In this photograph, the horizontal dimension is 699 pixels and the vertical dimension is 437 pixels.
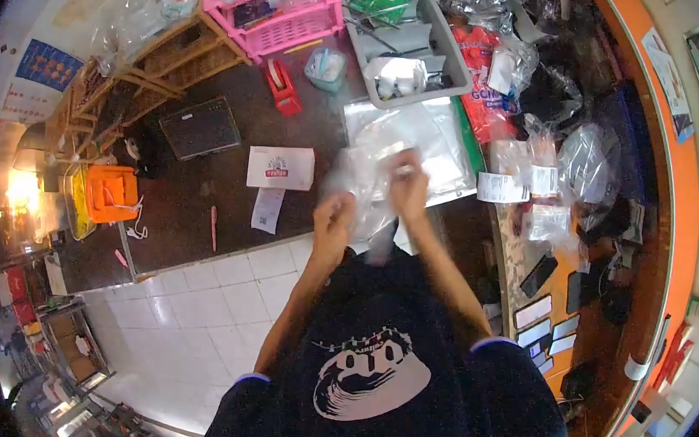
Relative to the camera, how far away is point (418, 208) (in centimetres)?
42.5

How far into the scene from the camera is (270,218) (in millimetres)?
700

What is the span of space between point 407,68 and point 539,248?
0.70 m

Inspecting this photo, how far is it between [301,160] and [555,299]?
996 millimetres

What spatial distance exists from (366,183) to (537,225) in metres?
0.57

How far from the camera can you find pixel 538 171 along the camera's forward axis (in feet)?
1.90

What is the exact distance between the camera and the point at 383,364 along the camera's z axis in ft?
0.82

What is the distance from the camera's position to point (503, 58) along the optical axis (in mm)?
581

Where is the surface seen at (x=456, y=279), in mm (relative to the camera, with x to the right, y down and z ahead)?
(178, 104, 407)

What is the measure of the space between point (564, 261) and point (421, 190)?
0.75 meters

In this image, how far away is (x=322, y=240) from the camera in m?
0.40

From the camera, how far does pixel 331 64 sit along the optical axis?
61.2 centimetres

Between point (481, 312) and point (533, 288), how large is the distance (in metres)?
0.53

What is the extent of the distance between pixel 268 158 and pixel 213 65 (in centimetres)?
42.1

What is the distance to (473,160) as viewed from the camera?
67.7 cm

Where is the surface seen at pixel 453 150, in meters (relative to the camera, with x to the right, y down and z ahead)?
(0.284, -0.183, 0.657)

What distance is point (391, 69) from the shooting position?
61.5 cm

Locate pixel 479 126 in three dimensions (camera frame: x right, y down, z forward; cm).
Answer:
(37.2, -26.0, 65.2)
